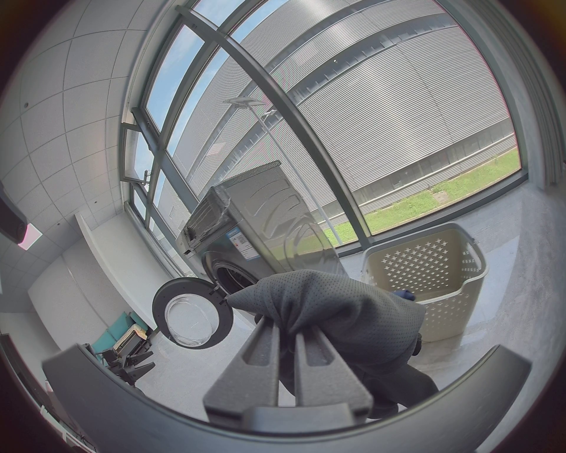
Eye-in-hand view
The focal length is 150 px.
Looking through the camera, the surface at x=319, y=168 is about 33.5 inches away.
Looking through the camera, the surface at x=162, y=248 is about 129.7 inches away.
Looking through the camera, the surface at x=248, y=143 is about 42.8 inches away.
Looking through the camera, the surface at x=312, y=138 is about 31.2 inches away.
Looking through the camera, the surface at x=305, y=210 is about 27.3 inches away.
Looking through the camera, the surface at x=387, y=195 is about 35.0 inches away.
